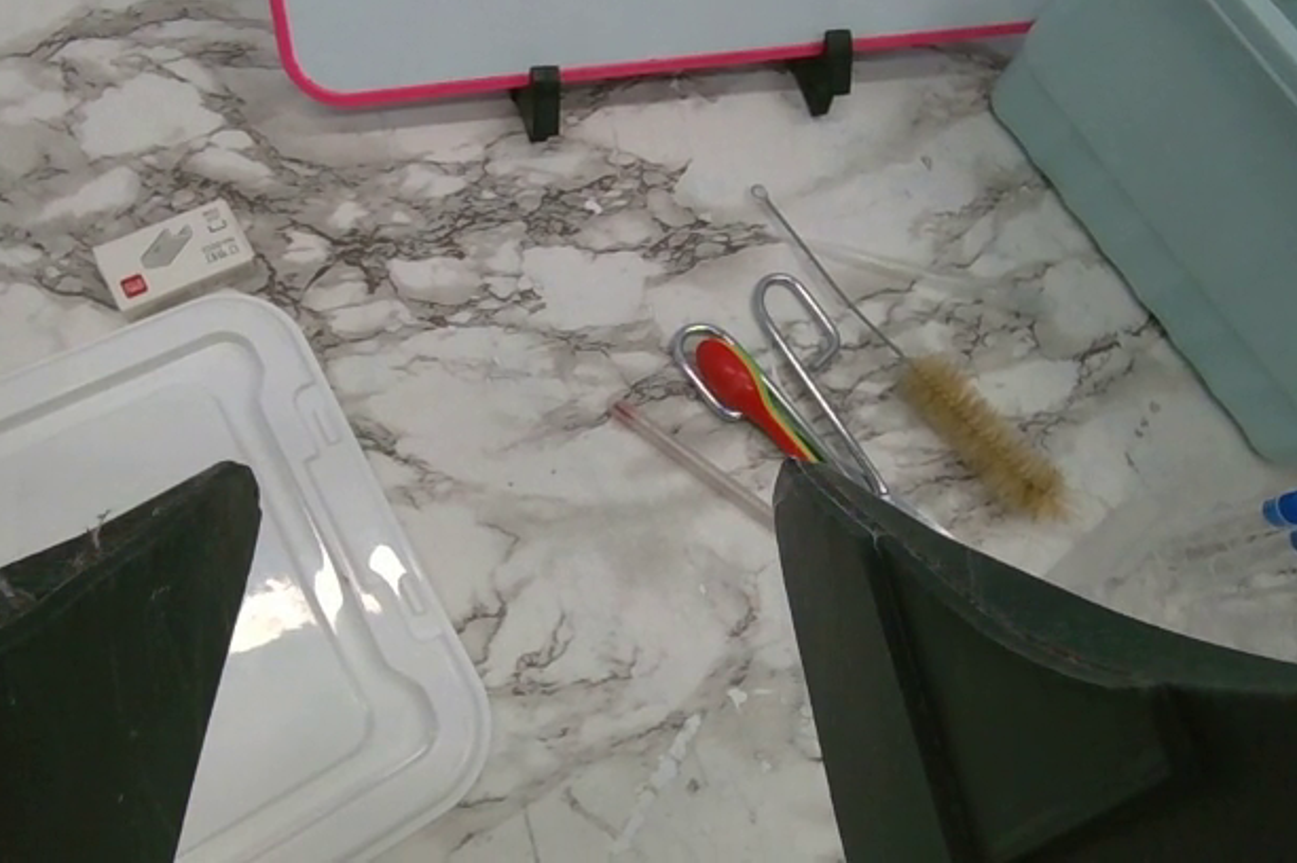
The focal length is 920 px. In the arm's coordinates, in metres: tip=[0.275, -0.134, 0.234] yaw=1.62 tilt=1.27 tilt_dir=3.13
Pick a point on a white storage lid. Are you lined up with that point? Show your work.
White storage lid: at (348, 726)
Going straight down, the gripper lands at: (428, 628)
Offset right in the picture ≈ -0.027 m
Offset up in the picture ≈ -0.034 m
Picture right, in the arm's axes = (cos(yaw), sin(yaw)) = (cos(1.62), sin(1.62)) = (-0.049, 0.999)
Picture up, in the arm's axes = (-sin(yaw), cos(yaw)) = (-0.999, -0.049)
Move = offset right × picture right + offset up × picture up = -0.027 × (-0.049, 0.999) + (-0.034) × (-0.999, -0.049) = (0.035, -0.025) m
Target = tip + move = (0.275, -0.134) + (0.035, -0.025) = (0.310, -0.159) m
Length of the move = √(0.035² + (-0.025)²) = 0.043 m
Lined up (within 0.02 m)? 0.043 ≥ 0.02, so no
